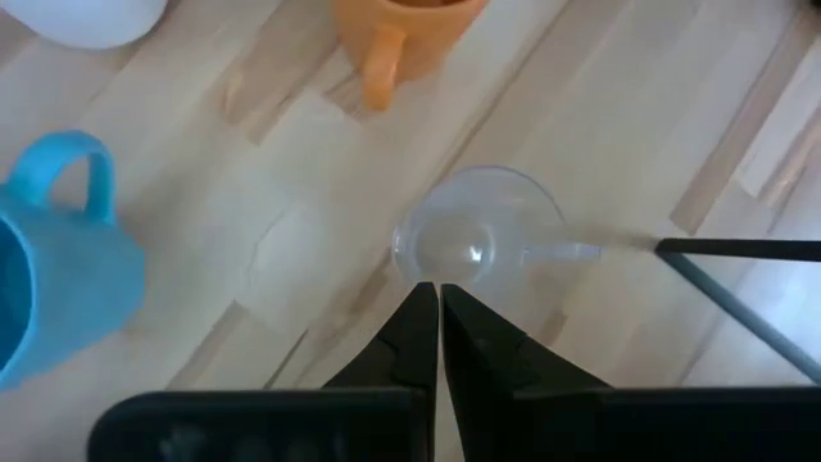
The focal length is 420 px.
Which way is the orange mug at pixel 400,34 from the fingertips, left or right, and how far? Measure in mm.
Roughly 14 millimeters to the left.
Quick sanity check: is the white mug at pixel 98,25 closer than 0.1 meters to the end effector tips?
No.
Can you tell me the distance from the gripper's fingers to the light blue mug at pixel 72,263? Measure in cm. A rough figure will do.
My estimate: 15 centimeters.
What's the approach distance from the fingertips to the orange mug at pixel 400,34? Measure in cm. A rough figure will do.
It's 10 centimeters.
